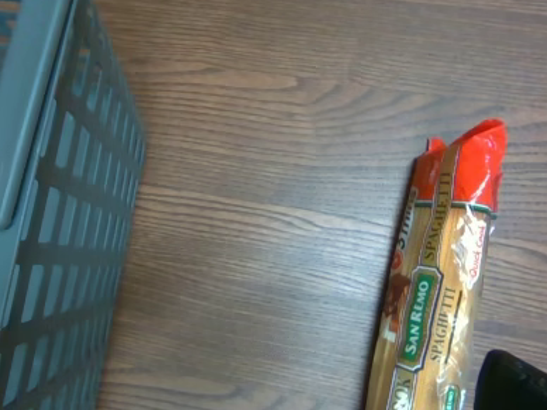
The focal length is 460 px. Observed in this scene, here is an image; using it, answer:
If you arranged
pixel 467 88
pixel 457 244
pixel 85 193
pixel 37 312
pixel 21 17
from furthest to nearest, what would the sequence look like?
pixel 467 88, pixel 457 244, pixel 85 193, pixel 37 312, pixel 21 17

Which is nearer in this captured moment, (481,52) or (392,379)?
(392,379)

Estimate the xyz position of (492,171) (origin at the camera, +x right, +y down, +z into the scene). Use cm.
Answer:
(15.9, -2.5, 35.1)

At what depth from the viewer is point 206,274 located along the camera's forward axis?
16.03 inches

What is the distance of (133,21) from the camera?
1.451 feet

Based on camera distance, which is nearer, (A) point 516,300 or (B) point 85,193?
(B) point 85,193

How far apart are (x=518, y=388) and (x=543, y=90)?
430 millimetres

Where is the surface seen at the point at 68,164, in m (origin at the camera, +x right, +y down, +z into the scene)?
(-0.100, -0.020, 0.214)

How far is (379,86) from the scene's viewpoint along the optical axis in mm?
435

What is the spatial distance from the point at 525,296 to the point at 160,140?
0.35 meters

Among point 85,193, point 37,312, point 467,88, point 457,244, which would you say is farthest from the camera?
point 467,88

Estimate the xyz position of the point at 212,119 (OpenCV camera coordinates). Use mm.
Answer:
(-59, -81, 428)

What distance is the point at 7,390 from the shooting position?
0.256ft

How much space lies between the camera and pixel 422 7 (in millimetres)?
447

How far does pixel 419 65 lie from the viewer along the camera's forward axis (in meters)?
0.44

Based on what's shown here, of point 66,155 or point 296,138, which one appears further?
point 296,138

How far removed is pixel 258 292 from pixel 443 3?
320 millimetres

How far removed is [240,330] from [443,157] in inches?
8.76

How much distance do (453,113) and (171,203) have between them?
26.9 centimetres

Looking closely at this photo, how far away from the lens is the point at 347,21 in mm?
444

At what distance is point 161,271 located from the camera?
0.41m

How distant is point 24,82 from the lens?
15.9 centimetres

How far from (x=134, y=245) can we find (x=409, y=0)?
346mm
